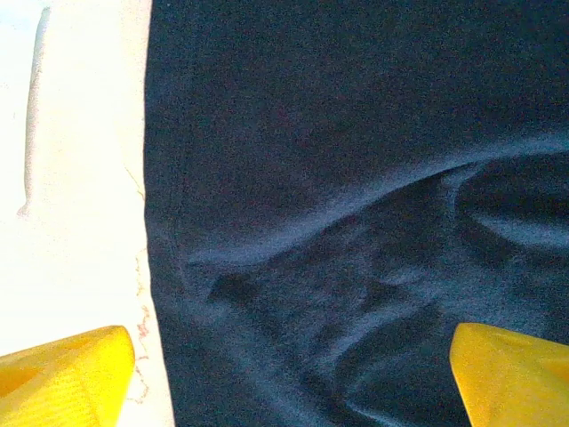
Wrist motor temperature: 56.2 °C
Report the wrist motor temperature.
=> The wrist motor temperature is 56.2 °C.
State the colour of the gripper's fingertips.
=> The gripper's fingertips are yellow.
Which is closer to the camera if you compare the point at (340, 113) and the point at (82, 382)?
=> point at (82, 382)
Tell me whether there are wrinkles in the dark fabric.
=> Yes, there are.
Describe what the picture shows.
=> A dark navy cloth with folds and wrinkles lies beside a pale, whitish surface with loose threads along its edge, and two yellow gripper fingertips reach in at the bottom corners.
